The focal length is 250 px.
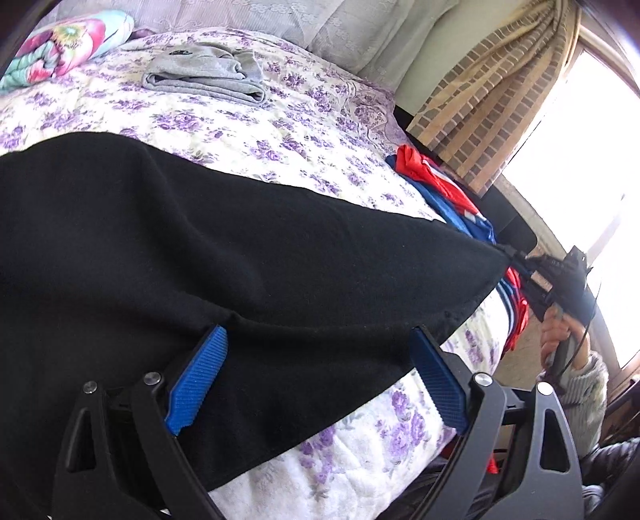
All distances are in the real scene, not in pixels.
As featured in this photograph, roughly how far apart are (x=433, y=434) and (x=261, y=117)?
445mm

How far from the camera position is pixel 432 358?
8.6cm

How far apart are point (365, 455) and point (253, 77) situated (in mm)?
541

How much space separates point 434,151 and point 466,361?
74.2 cm

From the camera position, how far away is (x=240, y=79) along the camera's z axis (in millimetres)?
345

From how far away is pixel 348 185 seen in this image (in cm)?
32.0

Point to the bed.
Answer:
(279, 132)

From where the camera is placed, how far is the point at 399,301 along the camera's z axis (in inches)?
5.92

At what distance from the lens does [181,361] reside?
0.238ft

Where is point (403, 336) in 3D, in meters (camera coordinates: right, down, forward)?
(0.048, 0.041, 0.128)

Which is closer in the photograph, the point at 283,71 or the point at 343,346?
the point at 343,346

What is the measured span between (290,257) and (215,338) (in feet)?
0.21

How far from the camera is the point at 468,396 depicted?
60 millimetres

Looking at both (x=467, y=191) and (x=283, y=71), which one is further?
(x=467, y=191)

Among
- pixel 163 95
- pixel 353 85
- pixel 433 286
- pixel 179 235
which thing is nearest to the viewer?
pixel 179 235

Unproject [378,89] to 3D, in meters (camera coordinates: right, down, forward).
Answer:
(0.245, -0.694, 0.784)

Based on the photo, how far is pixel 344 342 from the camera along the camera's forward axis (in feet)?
0.39

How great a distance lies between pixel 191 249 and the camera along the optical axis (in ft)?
0.35
